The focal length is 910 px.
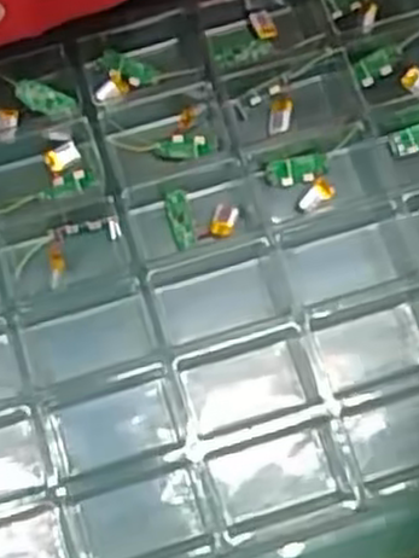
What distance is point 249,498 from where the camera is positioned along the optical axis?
1.290ft

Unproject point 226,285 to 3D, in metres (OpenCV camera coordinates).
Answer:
(0.007, 0.003, 0.404)

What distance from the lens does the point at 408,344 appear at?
403 millimetres

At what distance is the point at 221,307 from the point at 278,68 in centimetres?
11.2

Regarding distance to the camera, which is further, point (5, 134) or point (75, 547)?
point (5, 134)

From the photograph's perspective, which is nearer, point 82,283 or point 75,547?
point 75,547

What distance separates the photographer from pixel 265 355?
15.80 inches

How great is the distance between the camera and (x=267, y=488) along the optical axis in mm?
394

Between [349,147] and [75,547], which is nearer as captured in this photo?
[75,547]

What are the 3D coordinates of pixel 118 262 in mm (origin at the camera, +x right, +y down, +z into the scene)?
(-40, -7, 405)

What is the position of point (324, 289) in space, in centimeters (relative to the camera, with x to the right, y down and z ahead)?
(5.0, 0.4, 40.9)

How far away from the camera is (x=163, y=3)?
42.6 centimetres

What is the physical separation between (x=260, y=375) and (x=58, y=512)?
0.102 m

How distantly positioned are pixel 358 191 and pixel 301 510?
13.9 cm

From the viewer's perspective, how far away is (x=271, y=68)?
414mm

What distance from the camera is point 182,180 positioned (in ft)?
1.341

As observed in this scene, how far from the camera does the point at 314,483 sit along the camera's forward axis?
0.391m

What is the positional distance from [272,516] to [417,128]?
183 millimetres

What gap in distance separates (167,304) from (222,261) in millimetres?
31

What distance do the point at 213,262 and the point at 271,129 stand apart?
67 mm

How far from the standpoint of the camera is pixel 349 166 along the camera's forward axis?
0.415 metres
